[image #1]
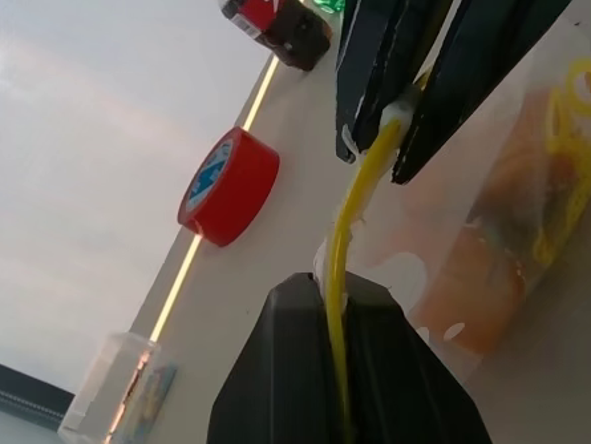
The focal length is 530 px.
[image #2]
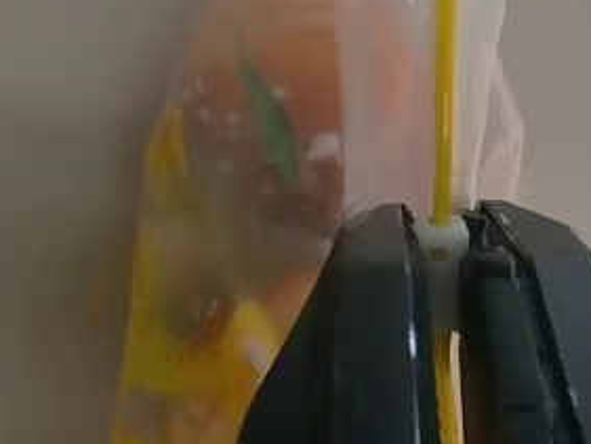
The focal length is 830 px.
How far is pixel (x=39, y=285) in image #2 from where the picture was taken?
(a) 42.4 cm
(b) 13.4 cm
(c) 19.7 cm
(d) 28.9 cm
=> (b) 13.4 cm
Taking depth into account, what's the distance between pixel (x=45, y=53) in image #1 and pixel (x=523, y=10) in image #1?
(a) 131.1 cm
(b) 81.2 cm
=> (b) 81.2 cm
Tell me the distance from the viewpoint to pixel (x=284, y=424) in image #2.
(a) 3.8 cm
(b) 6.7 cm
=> (b) 6.7 cm
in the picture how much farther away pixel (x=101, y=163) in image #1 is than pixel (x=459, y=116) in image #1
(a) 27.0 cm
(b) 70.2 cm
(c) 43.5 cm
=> (b) 70.2 cm
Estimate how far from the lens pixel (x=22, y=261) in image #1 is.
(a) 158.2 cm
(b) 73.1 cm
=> (b) 73.1 cm
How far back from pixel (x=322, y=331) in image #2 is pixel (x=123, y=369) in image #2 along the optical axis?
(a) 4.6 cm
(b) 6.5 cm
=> (b) 6.5 cm
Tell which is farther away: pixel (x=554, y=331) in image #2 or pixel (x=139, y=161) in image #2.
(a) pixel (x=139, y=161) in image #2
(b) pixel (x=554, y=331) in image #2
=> (a) pixel (x=139, y=161) in image #2
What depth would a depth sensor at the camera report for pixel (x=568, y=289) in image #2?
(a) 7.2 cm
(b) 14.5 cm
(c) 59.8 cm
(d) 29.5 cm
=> (a) 7.2 cm
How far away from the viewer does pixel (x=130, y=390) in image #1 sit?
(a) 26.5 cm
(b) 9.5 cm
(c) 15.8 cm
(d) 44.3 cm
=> (d) 44.3 cm
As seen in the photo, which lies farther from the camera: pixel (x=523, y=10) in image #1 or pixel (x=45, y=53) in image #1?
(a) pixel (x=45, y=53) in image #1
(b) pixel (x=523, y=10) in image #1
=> (a) pixel (x=45, y=53) in image #1
